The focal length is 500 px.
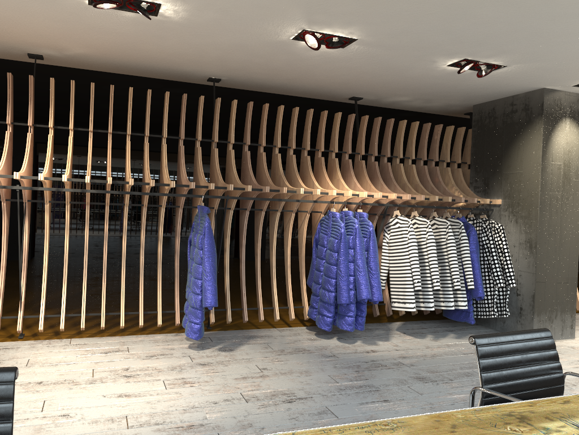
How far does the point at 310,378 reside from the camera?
4024 millimetres

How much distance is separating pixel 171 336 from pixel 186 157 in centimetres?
765

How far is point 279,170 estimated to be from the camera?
567cm

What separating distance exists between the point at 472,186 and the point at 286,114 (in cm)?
338

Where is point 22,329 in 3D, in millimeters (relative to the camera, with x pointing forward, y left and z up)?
(5163, 2745, -1239)

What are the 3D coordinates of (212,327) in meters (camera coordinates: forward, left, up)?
(5.59, 0.86, -1.32)

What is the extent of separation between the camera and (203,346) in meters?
4.76

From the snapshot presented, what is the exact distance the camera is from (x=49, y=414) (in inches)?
124

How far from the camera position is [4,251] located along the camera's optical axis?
15.7 feet

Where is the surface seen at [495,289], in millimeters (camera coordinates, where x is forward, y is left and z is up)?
(5604, -2304, -896)

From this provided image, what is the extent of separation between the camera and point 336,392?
3725 millimetres

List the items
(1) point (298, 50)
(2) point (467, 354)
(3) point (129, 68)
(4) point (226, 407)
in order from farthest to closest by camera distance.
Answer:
(3) point (129, 68) → (2) point (467, 354) → (1) point (298, 50) → (4) point (226, 407)

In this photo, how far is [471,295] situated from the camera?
5585 mm

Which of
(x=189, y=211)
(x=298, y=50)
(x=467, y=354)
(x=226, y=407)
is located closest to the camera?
(x=226, y=407)

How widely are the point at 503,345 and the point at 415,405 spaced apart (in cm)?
162

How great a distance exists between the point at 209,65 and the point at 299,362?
306 centimetres

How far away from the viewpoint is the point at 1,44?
4.74 metres

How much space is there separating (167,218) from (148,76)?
21.9 feet

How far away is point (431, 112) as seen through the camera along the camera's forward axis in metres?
7.10

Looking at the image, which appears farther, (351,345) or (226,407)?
(351,345)

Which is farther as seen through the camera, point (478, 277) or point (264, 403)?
point (478, 277)

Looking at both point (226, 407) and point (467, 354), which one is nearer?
point (226, 407)

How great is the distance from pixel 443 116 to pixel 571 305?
3.58 metres
